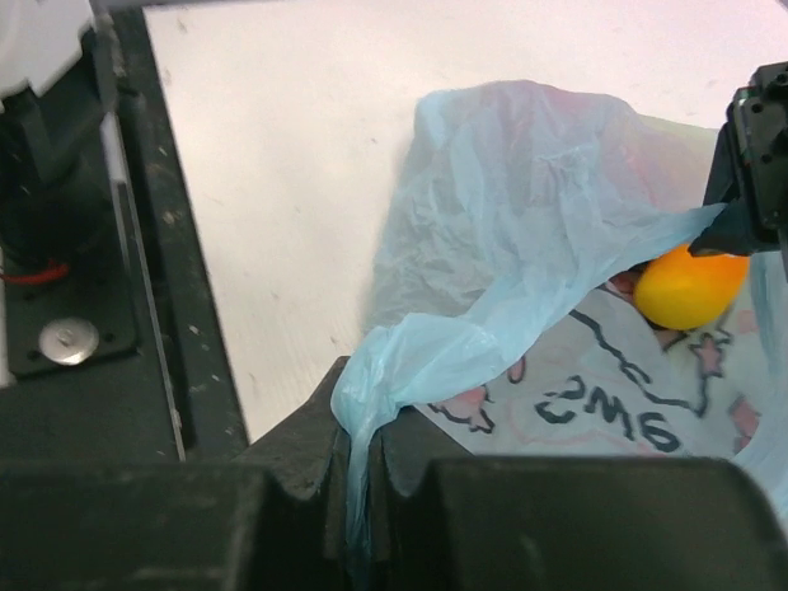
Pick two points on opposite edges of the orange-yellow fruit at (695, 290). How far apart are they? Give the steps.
Physical size ~ 6.0 cm
Edges: (639, 279), (735, 298)
Size in the image = sqrt((735 - 639)**2 + (298 - 279)**2) = 98 px
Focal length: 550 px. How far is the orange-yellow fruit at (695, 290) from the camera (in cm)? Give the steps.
Distance from the camera = focal length * physical size / size in the image = 550 * 6.0 / 98 = 33.7 cm
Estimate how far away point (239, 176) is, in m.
0.405
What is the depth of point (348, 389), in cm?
11.6
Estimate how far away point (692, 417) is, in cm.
33.8
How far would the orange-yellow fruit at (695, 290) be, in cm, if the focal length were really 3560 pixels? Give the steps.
Distance from the camera = focal length * physical size / size in the image = 3560 * 6.0 / 98 = 218.0 cm
